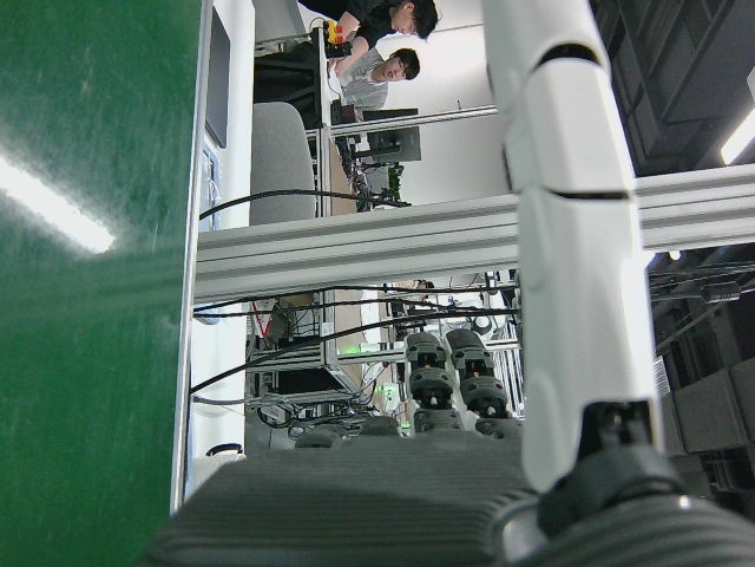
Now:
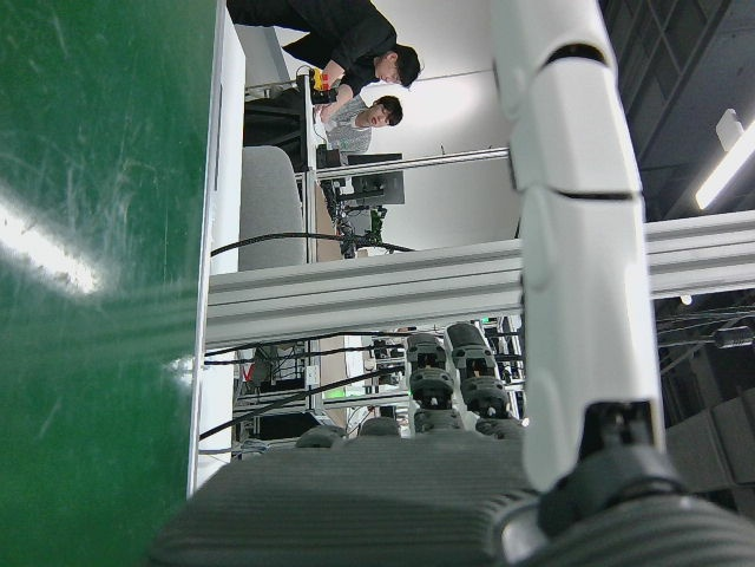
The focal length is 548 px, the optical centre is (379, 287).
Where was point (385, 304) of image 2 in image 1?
[380, 258]
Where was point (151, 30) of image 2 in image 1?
out of view
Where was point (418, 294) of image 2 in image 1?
[413, 249]
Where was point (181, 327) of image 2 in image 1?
[174, 278]
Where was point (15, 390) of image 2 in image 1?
out of view
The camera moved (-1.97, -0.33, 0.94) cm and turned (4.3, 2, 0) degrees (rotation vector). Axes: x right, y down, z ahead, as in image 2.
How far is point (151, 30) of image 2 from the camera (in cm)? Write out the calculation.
In image 1: out of view, so can't triangulate
Depth ≈ 29.4 cm
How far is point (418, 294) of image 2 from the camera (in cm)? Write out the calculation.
In image 1: (413, 249)
Lens distortion: small
With the camera's turn undone = (413, 249) rotated by (-4.3, -2, 0) degrees = (394, 290)
Parallax in x = 394 − 418 = -24 px
Pixels from centre = 394 − 379 = 15 px
Depth = (focal length × move right − pixels from centre × move ahead) ÷ parallax = (548 × (-1.97) − 15 × 0.94) ÷ (-24) = (-1079.56 − 14.1) ÷ (-24) = -1093.66 ÷ (-24) = 45.6 cm
